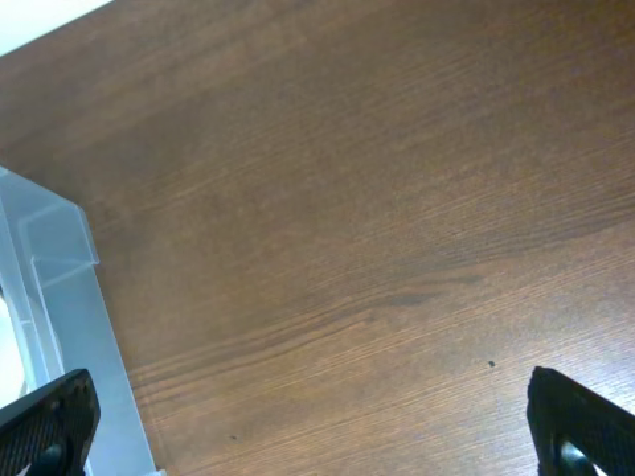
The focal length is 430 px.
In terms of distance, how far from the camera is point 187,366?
0.40 metres

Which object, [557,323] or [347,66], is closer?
[557,323]

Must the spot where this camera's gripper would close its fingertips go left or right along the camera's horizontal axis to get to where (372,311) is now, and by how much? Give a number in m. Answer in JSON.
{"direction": "right", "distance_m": 0.052}

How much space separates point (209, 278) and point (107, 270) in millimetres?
108

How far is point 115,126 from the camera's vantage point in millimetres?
443

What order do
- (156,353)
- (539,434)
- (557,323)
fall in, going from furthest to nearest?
(156,353)
(557,323)
(539,434)

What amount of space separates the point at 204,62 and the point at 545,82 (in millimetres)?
329

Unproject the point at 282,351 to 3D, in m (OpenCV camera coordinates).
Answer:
(-0.032, 0.102, 0.387)

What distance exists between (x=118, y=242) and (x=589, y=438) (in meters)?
0.43

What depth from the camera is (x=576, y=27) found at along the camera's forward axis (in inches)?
15.52

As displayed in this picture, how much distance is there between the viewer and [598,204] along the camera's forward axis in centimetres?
37.0

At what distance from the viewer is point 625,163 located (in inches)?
14.65

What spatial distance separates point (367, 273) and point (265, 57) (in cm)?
23.9

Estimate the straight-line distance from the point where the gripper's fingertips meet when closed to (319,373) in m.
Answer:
0.30

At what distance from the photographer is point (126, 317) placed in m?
0.41

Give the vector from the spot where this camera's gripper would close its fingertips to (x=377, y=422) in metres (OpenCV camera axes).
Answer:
(0.055, 0.123, 0.274)

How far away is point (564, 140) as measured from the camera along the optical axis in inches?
15.01

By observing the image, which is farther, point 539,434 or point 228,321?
point 228,321

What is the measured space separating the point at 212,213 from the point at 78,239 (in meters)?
0.14

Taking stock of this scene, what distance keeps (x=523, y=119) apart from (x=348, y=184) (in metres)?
0.17

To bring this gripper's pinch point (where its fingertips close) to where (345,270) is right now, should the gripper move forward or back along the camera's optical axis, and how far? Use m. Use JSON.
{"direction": "forward", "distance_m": 0.295}

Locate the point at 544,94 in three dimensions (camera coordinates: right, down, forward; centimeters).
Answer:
(20.3, -12.9, 38.9)

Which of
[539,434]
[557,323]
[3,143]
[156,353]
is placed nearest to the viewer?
[539,434]

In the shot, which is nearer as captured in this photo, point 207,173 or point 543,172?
point 543,172

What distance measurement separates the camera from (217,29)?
443 mm

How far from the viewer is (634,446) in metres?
0.07

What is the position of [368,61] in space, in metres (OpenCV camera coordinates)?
(0.049, -0.171, 0.416)
